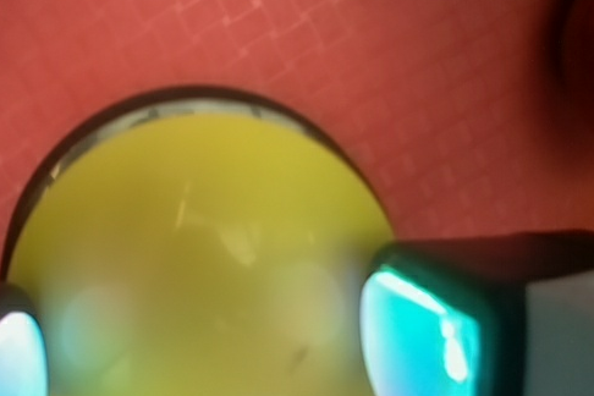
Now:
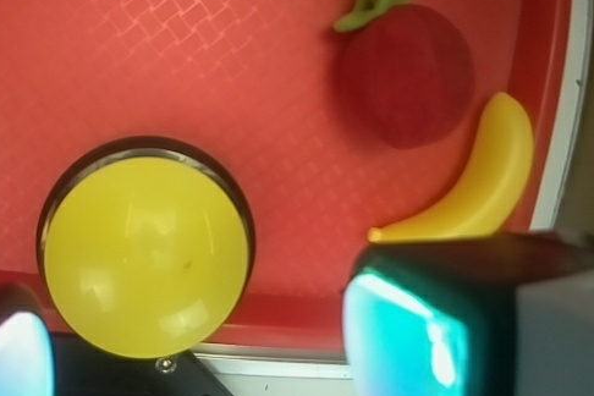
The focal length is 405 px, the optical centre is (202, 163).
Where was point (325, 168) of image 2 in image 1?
[503, 190]
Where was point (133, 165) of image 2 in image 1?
[214, 129]
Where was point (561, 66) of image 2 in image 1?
out of view
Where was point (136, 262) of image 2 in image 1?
[192, 333]
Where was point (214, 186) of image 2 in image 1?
[367, 196]
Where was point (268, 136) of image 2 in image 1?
[426, 123]
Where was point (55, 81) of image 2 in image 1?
out of view
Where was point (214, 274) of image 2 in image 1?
[345, 375]
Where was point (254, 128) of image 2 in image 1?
[406, 107]
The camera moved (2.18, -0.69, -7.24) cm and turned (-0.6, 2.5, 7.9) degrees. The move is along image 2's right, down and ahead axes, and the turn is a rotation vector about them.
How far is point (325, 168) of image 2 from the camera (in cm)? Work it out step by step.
Match in image 1: (503, 190)
Lens distortion: too large to triangulate
Estimated depth: about 18.0 cm
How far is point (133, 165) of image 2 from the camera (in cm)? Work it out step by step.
Match in image 1: (214, 129)
Lens distortion: small
With the camera's turn undone = (214, 129) rotated by (0.6, -2.5, -7.9) degrees = (191, 125)
Parallax in x = 191 - 133 = 58 px
Pixels from centre = 191 - 202 = -11 px
Depth = (focal length * move right - pixels from centre * move ahead) / parallax = (405 * 2.18 - (-11) * (-7.24)) / 58 = (882.9 - 79.64) / 58 = 803.26 / 58 = 13.8 cm
